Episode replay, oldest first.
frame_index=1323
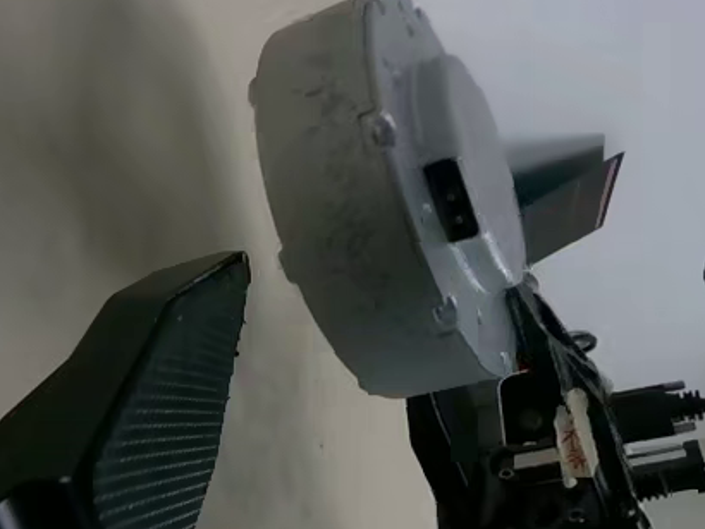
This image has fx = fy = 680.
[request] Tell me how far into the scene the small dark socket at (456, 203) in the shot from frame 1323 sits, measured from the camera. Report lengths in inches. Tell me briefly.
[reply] Depth: 4.2 inches.
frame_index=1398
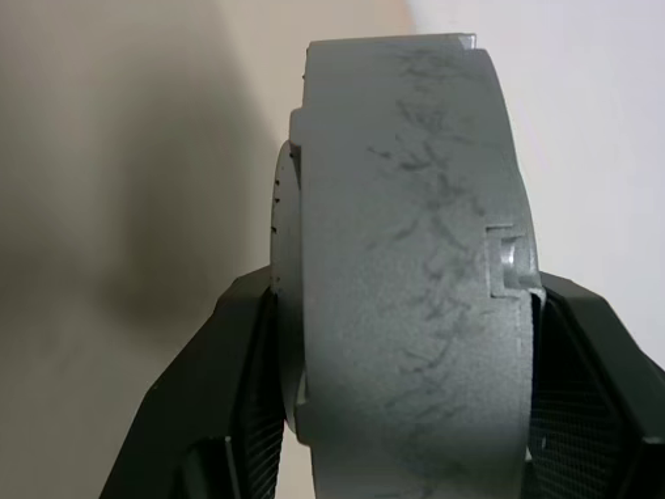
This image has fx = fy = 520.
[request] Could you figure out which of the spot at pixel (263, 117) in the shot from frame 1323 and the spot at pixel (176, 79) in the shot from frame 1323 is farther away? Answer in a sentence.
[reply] The farther one is the spot at pixel (176, 79) in the shot from frame 1323.
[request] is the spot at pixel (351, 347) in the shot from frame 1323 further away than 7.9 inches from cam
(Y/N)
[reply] N
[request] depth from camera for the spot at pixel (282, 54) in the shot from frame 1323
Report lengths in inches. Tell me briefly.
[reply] 4.3 inches or so.
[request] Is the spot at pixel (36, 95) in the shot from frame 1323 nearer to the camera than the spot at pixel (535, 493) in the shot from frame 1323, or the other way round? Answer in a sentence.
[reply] It's the spot at pixel (36, 95) in the shot from frame 1323.
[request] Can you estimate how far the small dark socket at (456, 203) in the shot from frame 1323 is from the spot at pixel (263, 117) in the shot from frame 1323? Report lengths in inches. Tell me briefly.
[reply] About 1.3 inches.
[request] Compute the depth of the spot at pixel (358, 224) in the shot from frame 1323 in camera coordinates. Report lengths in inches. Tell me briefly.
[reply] Maybe 3.9 inches.
